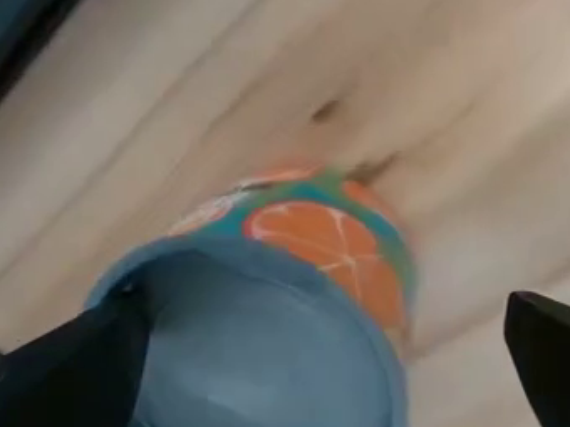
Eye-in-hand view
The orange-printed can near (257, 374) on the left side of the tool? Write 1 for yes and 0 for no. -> 1
